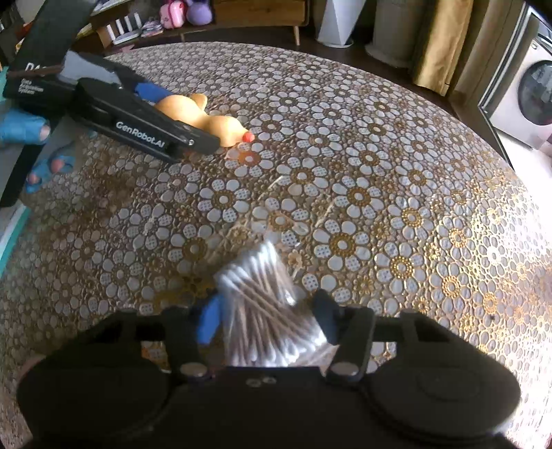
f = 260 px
How far does the swab bag at (265, 304) sit from the surface at (269, 37)? Answer: 162.6 centimeters.
How far from the camera would you say the swab bag at (265, 304) is? Answer: 13.4 centimeters.
Which is nearer to us in this shot, the surface at (361, 304) or the surface at (269, 37)? Answer: The surface at (361, 304).
distance the surface at (416, 62) and the surface at (161, 30) Answer: 146.1 centimeters.
What depth would a depth sensor at the camera report for the surface at (58, 216)? Answer: 19.0 centimeters.
What distance separates the surface at (231, 333) from the camera? Answer: 12.8 centimeters.
